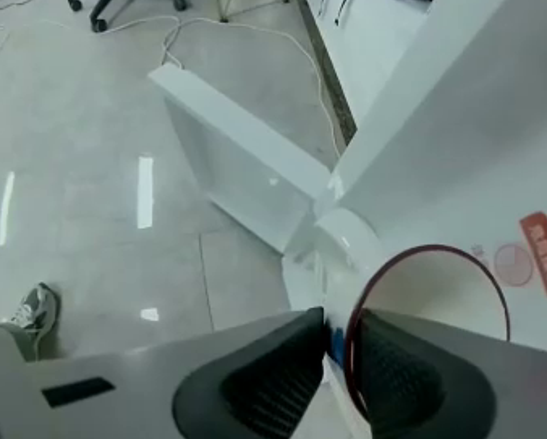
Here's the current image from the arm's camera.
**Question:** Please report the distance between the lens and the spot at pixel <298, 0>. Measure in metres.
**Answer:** 1.07 metres.

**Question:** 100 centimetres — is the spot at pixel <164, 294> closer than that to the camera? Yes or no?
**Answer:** Yes.

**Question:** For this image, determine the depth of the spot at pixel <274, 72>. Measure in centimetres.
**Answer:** 87 centimetres.

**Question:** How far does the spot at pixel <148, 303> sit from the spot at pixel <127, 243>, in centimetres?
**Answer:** 16 centimetres.

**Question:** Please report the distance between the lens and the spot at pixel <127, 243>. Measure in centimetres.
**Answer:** 63 centimetres.

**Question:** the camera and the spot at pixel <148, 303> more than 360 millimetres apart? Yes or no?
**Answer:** Yes.

